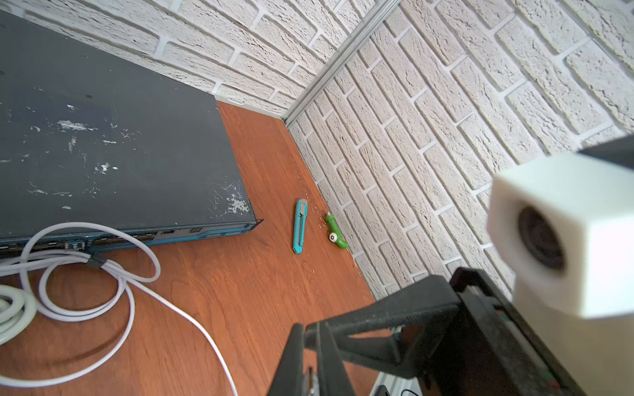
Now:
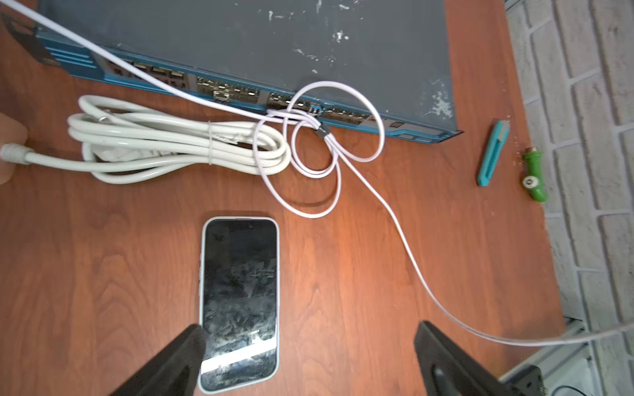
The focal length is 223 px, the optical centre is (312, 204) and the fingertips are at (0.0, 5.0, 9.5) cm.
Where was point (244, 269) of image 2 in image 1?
out of view
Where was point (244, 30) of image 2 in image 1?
out of view
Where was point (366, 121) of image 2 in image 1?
[159, 235]
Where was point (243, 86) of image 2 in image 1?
out of view
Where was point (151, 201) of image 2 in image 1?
out of view
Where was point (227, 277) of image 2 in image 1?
out of view
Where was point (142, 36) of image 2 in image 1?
out of view
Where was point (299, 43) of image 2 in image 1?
[39, 183]
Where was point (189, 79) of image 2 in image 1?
out of view
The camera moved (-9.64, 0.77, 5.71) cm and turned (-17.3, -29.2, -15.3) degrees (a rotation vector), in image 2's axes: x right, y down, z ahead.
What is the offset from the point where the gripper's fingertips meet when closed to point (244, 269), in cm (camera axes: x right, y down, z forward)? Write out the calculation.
In image 1: out of view, so can't triangulate
Depth ≈ 22.0 cm
Right of the camera ≈ -6.7 cm
Down from the camera ≈ 6.0 cm
From the fingertips = (right, down, depth) - fingertips = (-6.7, 6.0, 22.0) - (0.0, 5.0, 9.5) = (-6.7, 1.0, 12.5) cm
Is that point where the fingertips would close? no
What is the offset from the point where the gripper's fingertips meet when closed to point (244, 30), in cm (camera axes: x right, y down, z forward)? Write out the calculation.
In image 1: out of view, so can't triangulate
Depth ≈ 21.5 cm
Right of the camera ≈ -6.5 cm
Down from the camera ≈ -15.7 cm
From the fingertips = (right, down, depth) - fingertips = (-6.5, -15.7, 21.5) - (0.0, 5.0, 9.5) = (-6.5, -20.7, 12.0) cm
Is that point where the fingertips would close? no
